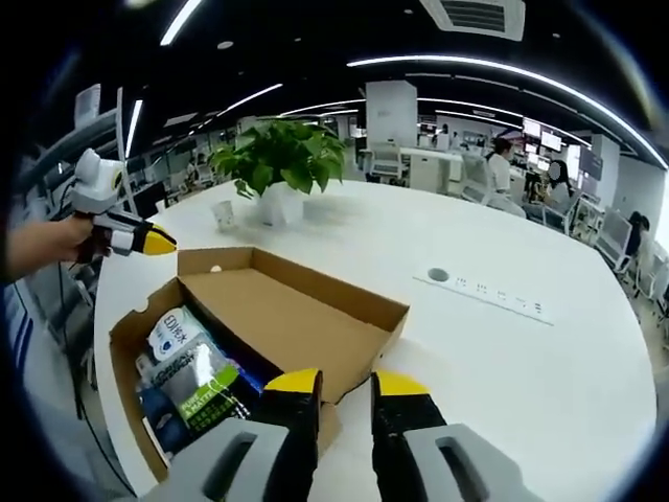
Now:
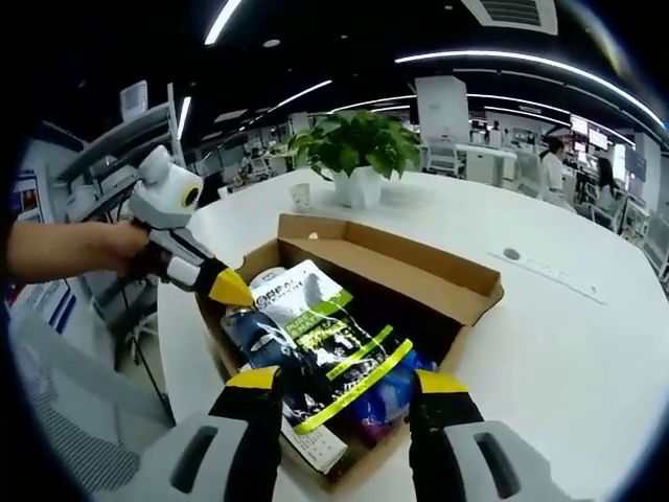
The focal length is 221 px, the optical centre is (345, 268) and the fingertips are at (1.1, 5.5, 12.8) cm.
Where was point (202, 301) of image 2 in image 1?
[114, 347]
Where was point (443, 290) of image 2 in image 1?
[342, 330]
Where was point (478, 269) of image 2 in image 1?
[385, 304]
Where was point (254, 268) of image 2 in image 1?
[157, 311]
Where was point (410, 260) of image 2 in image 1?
[315, 294]
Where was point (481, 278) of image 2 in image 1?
[387, 313]
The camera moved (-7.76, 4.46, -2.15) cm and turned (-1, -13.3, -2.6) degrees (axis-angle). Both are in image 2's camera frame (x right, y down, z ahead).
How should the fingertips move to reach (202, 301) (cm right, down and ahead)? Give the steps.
In image 1: (114, 347)
Lens distortion: too large to triangulate
Depth by eye ≈ 24.5 cm
Right of the camera ≈ -18.9 cm
Down from the camera ≈ 4.4 cm
From the fingertips = (right, down, depth) − fingertips = (-18.9, 4.4, 24.5) − (1.1, 5.5, 12.8) = (-20.0, -1.1, 11.7) cm
Would closing now pinch that exact spot? no
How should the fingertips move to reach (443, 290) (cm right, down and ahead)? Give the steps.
In image 1: (342, 330)
Lens distortion: too large to triangulate
Depth by eye ≈ 25.5 cm
Right of the camera ≈ 12.2 cm
Down from the camera ≈ 2.7 cm
From the fingertips = (right, down, depth) − fingertips = (12.2, 2.7, 25.5) − (1.1, 5.5, 12.8) = (11.1, -2.8, 12.7) cm
Would closing now pinch that exact spot? no
